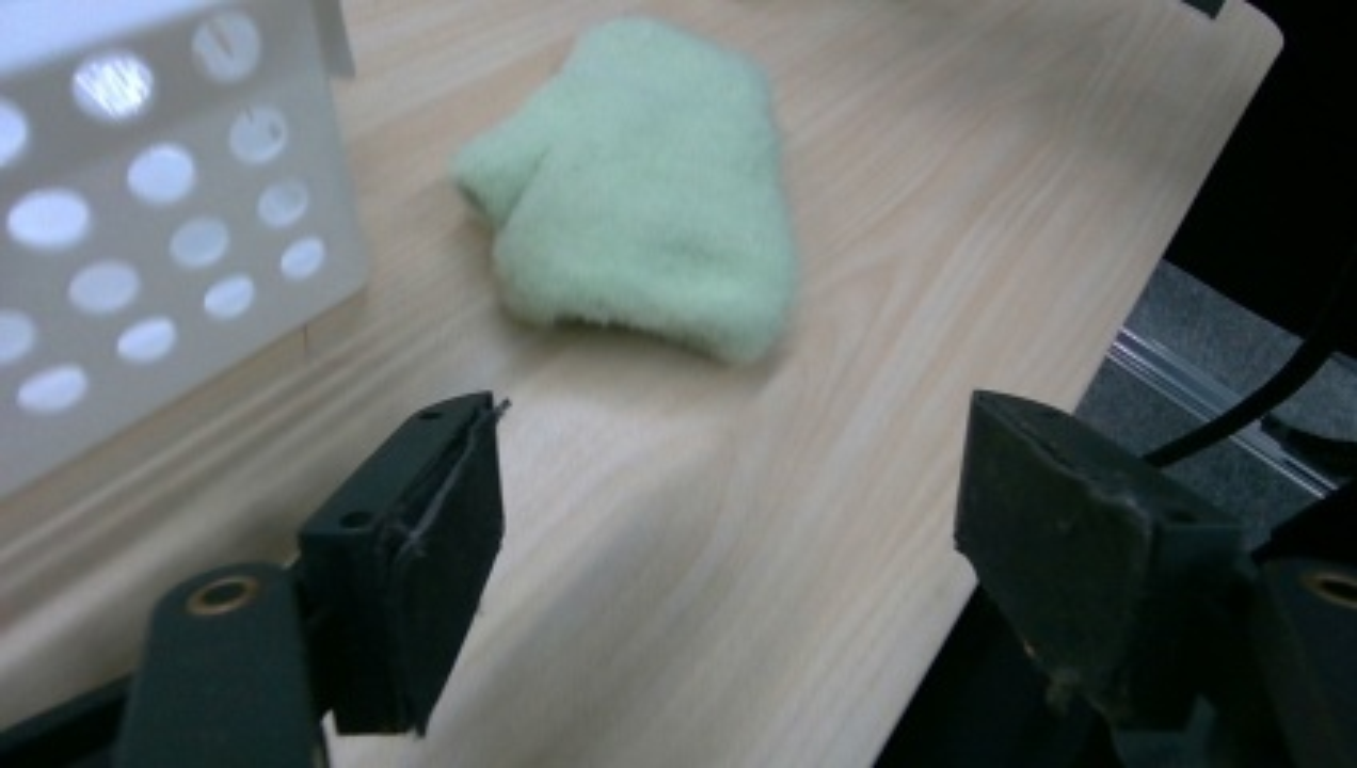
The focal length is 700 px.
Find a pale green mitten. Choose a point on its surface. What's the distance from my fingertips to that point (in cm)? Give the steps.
Where the fingertips would meet: at (738, 430), depth ≈ 11.4 cm
Pale green mitten: at (625, 180), depth ≈ 16.1 cm
Forward = object depth − fingertip depth = 16.1 − 11.4 = 4.7 cm
Right of the fingertips ≈ -2.2 cm
Down from the fingertips ≈ -5.5 cm
Distance = √(forward² + right² + down²) = √(4.7² + (-2.2)² + (-5.5)²) = 7.6 cm
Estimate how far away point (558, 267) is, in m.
0.148
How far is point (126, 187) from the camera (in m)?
0.099
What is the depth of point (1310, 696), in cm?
4.9
